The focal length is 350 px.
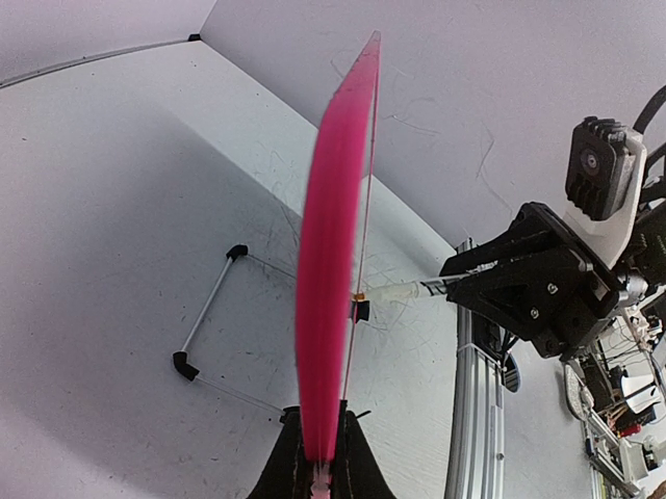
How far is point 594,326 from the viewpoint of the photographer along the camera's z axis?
166mm

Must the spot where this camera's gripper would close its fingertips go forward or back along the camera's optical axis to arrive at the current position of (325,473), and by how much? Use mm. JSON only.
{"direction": "back", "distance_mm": 28}

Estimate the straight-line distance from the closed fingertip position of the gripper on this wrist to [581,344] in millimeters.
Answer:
182

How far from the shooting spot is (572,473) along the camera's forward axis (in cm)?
49.3

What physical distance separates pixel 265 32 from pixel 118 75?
332mm

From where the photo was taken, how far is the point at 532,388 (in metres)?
0.58

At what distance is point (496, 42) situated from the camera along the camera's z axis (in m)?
0.52

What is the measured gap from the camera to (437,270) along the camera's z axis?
0.62 m

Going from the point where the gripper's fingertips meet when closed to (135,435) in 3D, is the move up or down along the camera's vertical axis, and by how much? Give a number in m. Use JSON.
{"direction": "down", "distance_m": 0.085}

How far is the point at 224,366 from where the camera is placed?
0.925 feet

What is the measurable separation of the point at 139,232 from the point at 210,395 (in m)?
0.16

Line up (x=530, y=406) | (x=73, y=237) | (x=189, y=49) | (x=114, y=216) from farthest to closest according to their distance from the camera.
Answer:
(x=189, y=49) → (x=530, y=406) → (x=114, y=216) → (x=73, y=237)

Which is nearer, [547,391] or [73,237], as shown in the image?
[73,237]

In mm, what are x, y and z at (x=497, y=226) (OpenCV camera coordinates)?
(374, -37, 702)

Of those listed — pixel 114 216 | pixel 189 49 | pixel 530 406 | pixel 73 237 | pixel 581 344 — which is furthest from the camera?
pixel 189 49

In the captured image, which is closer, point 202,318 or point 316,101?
point 202,318

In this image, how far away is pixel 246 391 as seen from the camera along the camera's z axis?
0.28 m

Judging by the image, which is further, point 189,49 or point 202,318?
point 189,49

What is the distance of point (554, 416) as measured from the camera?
571 millimetres

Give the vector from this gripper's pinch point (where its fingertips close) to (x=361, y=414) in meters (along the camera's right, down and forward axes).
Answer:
(0.038, 0.124, 0.240)

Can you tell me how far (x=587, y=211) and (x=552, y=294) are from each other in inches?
2.11

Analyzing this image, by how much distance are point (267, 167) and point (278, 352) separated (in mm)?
272

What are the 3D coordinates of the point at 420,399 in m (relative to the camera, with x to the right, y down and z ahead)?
(0.119, 0.192, 0.396)

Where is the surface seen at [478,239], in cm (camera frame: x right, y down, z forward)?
(34.0, -0.8, 73.3)

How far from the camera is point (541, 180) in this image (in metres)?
0.62

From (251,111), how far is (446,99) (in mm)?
360

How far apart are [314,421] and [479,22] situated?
0.68 meters
